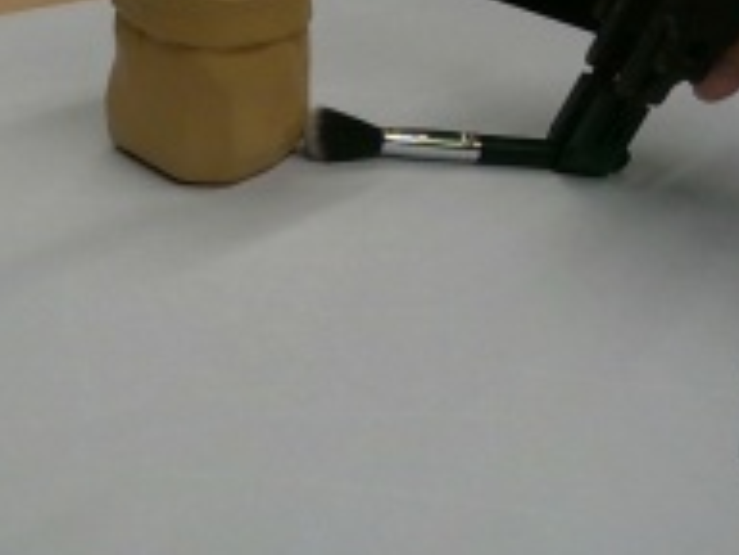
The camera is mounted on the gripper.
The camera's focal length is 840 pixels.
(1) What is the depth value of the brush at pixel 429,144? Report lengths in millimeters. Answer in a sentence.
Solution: Measured from the camera, the brush at pixel 429,144 is 379 millimetres away.
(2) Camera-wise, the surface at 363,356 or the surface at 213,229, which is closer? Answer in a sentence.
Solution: Between the surface at 363,356 and the surface at 213,229, the one more in the foreground is the surface at 363,356.
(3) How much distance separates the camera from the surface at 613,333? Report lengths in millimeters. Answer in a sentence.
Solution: Judging by eye, the surface at 613,333 is 300 millimetres from the camera.
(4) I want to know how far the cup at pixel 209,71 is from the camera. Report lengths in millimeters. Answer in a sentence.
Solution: The cup at pixel 209,71 has a depth from the camera of 297 millimetres.
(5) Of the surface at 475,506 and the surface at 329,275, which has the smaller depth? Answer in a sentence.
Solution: The nearer to the camera, of the surface at 475,506 and the surface at 329,275, is the surface at 475,506.
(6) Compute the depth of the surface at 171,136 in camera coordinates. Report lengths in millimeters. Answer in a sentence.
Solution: In this image, the depth of the surface at 171,136 is roughly 312 millimetres.
